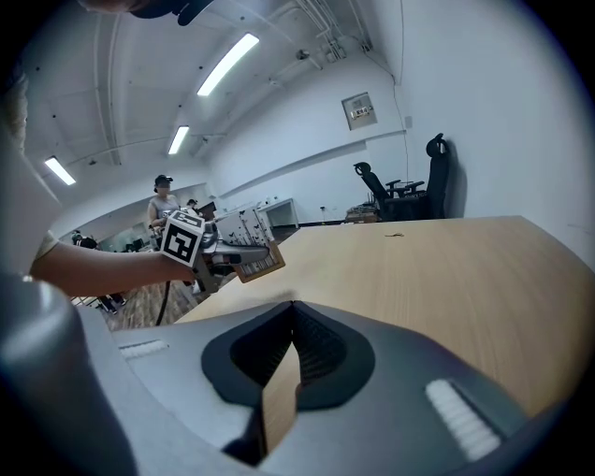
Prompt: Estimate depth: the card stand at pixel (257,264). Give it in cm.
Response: Maybe 28 cm.

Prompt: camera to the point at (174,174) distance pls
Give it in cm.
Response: Close to 321 cm.

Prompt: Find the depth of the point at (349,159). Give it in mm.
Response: Looks like 2085 mm.

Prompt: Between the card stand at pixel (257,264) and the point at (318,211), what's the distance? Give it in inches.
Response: Close to 105 in.

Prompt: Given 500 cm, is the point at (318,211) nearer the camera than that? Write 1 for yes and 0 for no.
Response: 1

